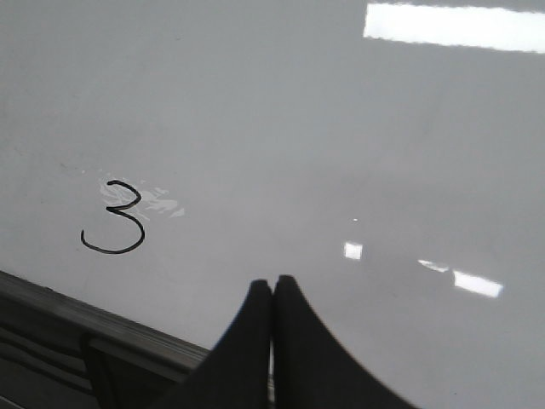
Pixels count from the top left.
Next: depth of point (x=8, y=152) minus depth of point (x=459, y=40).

11.3 cm

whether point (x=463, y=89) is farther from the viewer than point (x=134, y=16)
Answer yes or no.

No

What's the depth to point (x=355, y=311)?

30.8 cm

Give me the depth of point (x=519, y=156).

28.4 cm

